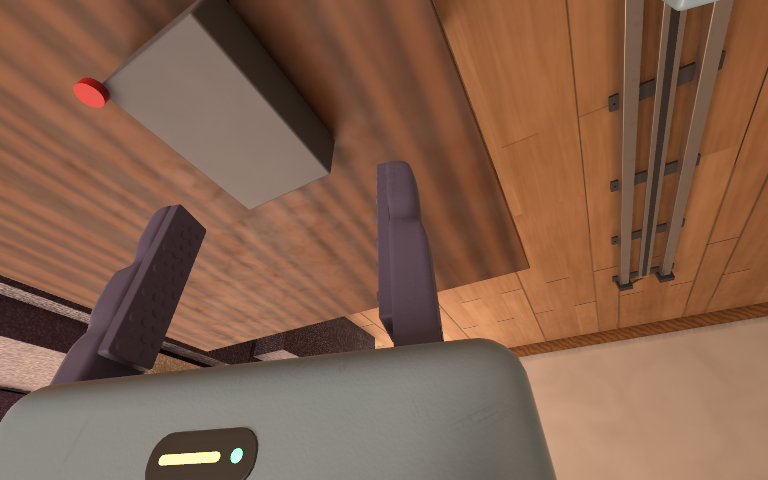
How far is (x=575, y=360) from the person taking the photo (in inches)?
101.89

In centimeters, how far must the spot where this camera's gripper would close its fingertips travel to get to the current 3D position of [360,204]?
24.8

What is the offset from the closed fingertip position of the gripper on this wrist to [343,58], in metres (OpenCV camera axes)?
(-0.028, -0.111, 0.128)

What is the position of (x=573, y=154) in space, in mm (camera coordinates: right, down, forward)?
(713, -322, 1274)

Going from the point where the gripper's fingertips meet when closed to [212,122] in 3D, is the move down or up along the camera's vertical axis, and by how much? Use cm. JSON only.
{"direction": "up", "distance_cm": 6.1}

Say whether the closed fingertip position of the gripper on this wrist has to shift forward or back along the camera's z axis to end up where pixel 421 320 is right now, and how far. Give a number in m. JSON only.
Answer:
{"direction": "back", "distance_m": 0.044}

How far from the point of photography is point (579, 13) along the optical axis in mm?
908

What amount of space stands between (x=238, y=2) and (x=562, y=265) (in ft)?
6.534

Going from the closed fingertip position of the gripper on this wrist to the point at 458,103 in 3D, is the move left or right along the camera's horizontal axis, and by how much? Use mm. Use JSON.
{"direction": "right", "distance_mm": 62}

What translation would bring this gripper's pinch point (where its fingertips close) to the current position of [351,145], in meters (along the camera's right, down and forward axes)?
(-0.028, -0.065, 0.187)

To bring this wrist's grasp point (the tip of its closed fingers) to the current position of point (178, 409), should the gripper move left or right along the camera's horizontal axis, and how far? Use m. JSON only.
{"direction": "left", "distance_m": 0.035}

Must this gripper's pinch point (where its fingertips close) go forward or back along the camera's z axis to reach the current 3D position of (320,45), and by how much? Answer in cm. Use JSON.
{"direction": "forward", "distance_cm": 12.1}

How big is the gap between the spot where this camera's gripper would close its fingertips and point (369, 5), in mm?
167

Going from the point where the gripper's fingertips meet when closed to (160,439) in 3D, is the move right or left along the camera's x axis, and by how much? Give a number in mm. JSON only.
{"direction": "left", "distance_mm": 36}

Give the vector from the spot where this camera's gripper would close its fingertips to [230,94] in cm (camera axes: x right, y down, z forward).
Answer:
(-9.8, -7.4, 10.2)

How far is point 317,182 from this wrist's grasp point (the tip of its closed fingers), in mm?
234

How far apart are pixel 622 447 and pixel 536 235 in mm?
1677

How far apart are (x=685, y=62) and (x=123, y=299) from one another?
4.735 feet

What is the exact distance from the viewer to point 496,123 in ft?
3.833

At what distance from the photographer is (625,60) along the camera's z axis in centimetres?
96.6
